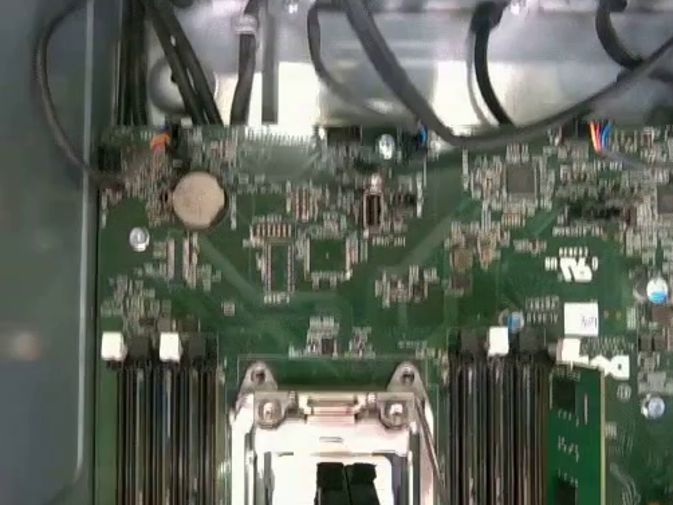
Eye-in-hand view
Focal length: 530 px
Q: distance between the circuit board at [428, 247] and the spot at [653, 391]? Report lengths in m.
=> 0.101 metres
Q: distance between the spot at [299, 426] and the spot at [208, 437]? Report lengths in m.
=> 0.035 metres
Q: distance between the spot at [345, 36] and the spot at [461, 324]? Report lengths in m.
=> 0.127 metres
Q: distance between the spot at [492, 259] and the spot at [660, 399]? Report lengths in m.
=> 0.081 metres
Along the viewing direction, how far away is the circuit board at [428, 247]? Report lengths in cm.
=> 20.4 centimetres
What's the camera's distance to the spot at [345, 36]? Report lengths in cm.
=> 22.6 centimetres
